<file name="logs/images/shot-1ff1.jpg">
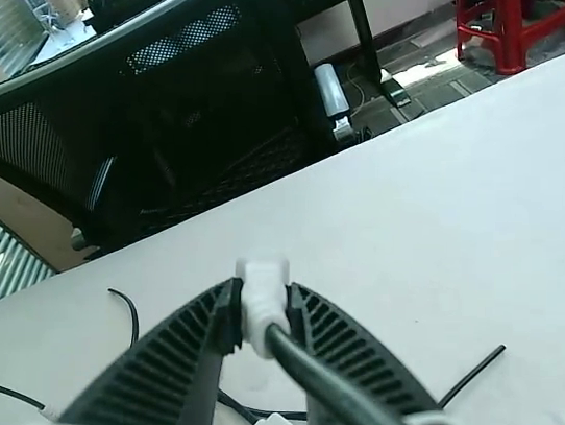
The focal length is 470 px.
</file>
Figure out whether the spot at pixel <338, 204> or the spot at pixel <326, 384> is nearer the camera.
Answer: The spot at pixel <326, 384> is closer.
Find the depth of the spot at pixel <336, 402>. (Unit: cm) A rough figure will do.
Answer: Looks like 8 centimetres.
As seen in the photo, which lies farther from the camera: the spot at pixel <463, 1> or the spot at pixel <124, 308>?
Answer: The spot at pixel <463, 1> is farther.
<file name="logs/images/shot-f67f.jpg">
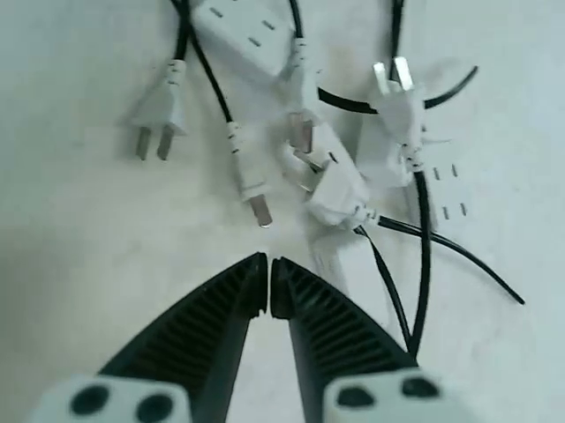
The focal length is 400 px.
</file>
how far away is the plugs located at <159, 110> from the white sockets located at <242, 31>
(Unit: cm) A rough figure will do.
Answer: That's roughly 5 centimetres.
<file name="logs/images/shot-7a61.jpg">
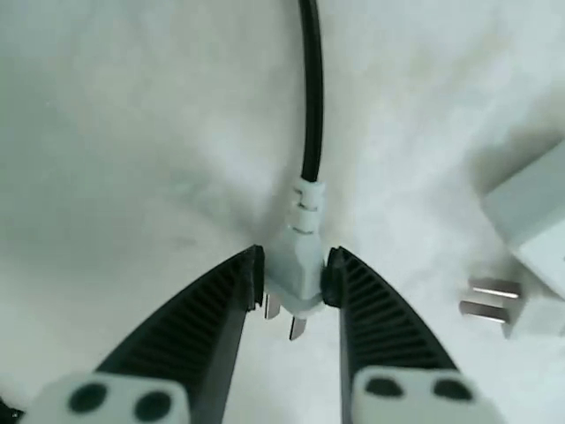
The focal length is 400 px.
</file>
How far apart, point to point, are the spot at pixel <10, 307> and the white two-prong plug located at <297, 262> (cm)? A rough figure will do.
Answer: Around 11 centimetres, point to point.
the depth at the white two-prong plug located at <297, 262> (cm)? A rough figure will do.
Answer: I'd say 11 centimetres.
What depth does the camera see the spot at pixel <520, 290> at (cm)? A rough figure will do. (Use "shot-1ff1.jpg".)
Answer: It's 30 centimetres away.
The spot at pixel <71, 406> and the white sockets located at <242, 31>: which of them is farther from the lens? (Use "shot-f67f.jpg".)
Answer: The white sockets located at <242, 31>, I'd say.
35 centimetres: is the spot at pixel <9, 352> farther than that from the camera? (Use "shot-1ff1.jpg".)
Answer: Yes
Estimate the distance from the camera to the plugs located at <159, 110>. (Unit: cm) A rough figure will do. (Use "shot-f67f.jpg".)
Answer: Roughly 19 centimetres from the viewpoint.
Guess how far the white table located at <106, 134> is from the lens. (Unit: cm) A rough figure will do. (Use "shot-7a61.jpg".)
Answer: 10 centimetres, roughly.
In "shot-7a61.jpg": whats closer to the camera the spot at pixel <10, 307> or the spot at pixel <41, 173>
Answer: The spot at pixel <41, 173>, by the look of it.
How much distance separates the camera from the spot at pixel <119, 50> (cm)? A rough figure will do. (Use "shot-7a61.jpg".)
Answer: Roughly 9 centimetres.
